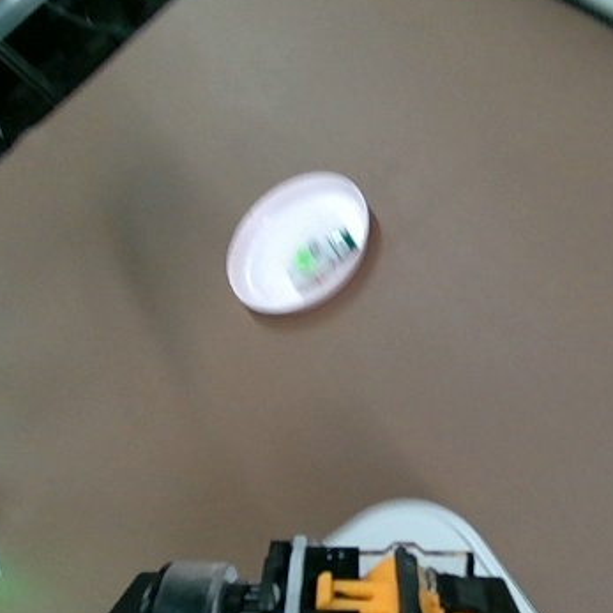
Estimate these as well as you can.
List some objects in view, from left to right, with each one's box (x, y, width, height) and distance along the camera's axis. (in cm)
- white oval plate: [226, 171, 143, 143]; 81.6 cm
- small green white battery: [290, 228, 69, 62]; 76.8 cm

